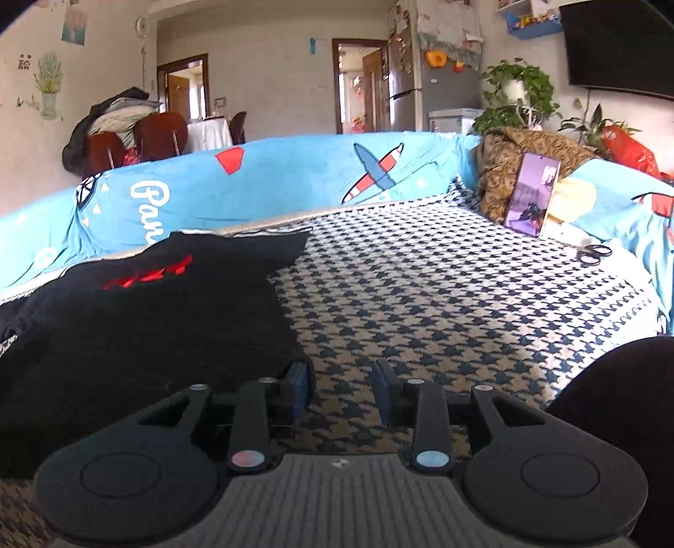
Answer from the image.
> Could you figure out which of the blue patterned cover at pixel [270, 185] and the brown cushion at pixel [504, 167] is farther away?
The blue patterned cover
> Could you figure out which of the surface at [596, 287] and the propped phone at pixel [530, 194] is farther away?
The propped phone at pixel [530, 194]
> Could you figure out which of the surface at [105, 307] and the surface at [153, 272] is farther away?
The surface at [153, 272]
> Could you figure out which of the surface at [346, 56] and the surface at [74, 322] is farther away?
The surface at [346, 56]
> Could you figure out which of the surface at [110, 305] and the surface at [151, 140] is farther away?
The surface at [151, 140]
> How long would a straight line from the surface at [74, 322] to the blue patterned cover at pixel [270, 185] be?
44.6 centimeters
